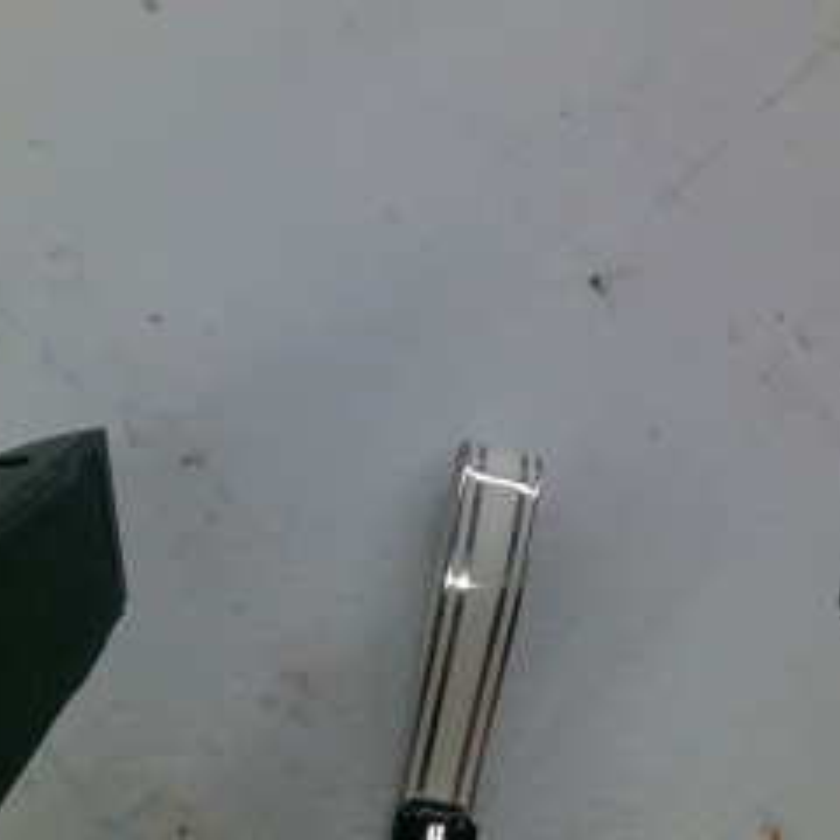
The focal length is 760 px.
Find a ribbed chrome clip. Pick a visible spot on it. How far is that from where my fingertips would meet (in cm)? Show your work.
Where the fingertips would meet: pixel (471, 470), depth ≈ 11.4 cm
Ribbed chrome clip: pixel (470, 638), depth ≈ 16.6 cm
Ahead = object depth - fingertip depth = 16.6 - 11.4 = 5.2 cm
Right of the fingertips ≈ 0.4 cm
Down from the fingertips ≈ 4.0 cm
Total distance = √(ahead² + right² + down²) = √(5.2² + 0.4² + 4.0²) = 6.6 cm
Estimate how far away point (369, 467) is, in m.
0.180
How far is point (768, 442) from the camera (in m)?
0.194
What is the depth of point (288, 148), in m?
0.211
